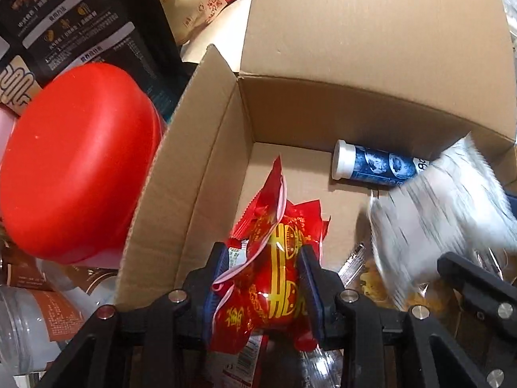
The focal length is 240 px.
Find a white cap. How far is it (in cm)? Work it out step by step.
Location: (344, 155)
Edge pixels: (341, 178), (345, 142)
Apparent span = √((345 - 341)² + (178 - 142)²) = 36 px
Physical span ≈ 2.9 cm
Distance from the camera = focal length × physical span / apparent span = 240 × 2.9 / 36 = 19.3 cm
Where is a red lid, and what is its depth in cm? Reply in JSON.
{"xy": [83, 144], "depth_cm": 7.1}
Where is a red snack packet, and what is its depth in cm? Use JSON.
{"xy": [260, 295], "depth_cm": 10.2}
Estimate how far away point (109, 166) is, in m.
0.075
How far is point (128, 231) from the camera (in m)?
0.089
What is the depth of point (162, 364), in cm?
4.7
